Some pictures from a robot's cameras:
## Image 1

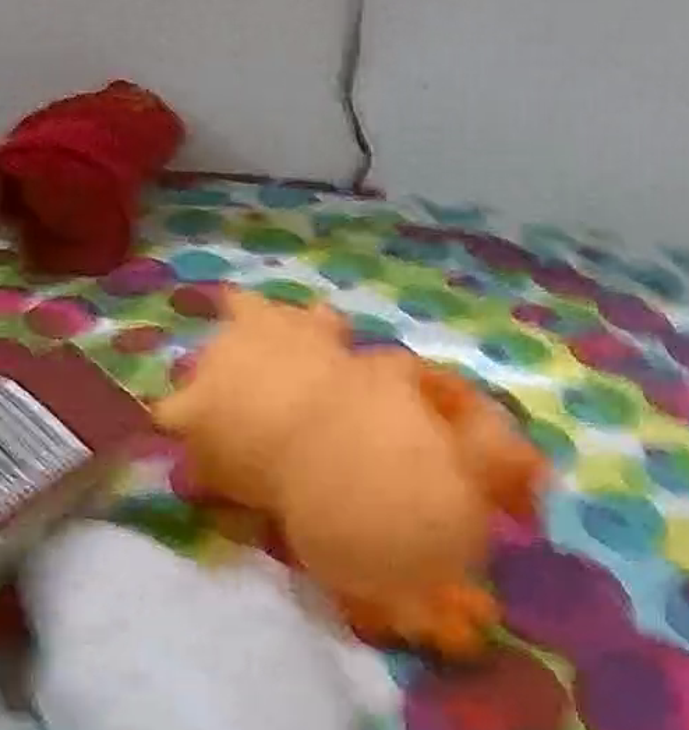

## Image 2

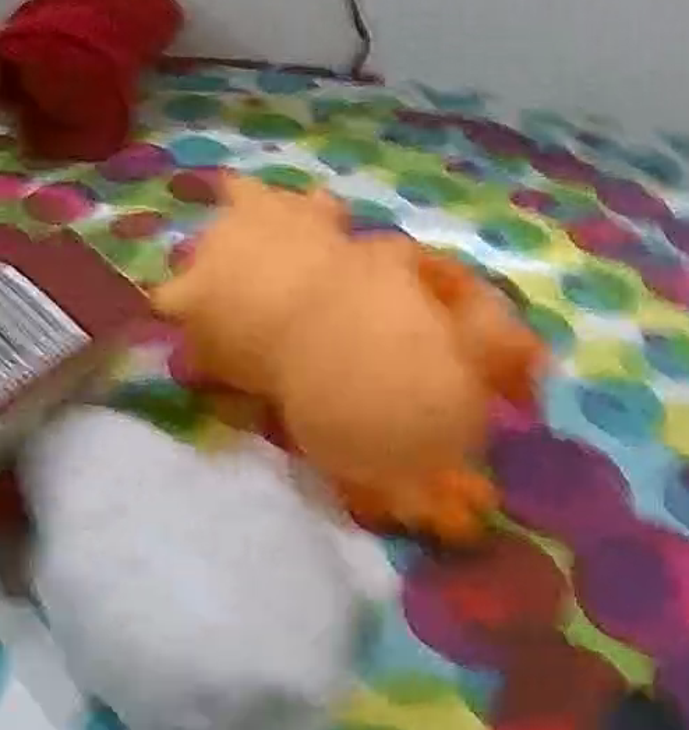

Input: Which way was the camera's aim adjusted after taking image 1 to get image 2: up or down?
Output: down
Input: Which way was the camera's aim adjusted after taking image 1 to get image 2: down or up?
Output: down
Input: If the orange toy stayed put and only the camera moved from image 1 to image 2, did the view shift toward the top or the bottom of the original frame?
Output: the bottom
